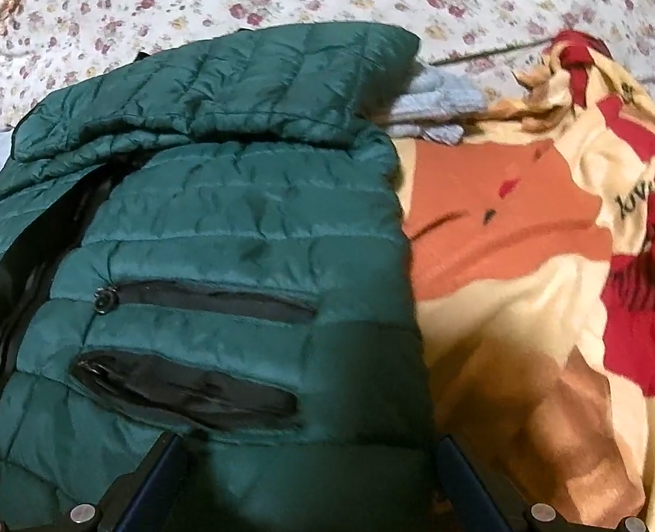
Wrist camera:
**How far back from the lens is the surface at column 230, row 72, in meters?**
0.282 meters

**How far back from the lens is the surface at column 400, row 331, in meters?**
0.140 meters

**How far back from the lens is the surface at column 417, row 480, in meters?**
0.099 meters

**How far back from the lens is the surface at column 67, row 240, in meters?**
0.201 meters

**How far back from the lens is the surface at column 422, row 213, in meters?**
0.226 meters

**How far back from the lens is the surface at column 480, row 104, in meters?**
0.313 meters

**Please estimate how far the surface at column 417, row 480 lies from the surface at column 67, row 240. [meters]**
0.249 meters

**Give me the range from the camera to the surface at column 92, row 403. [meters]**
0.122 meters

